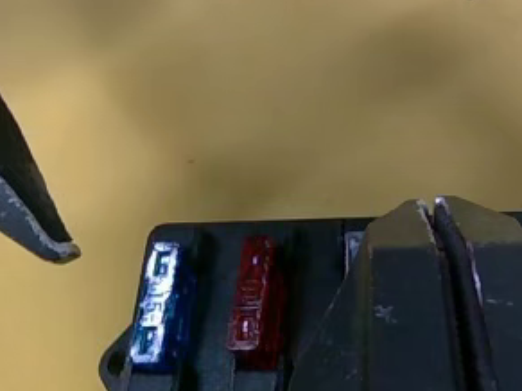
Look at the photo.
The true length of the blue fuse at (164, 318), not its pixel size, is 2 cm.
